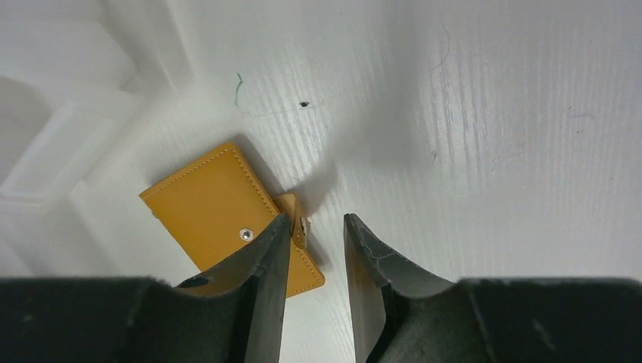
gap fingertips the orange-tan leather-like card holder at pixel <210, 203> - 75 millimetres
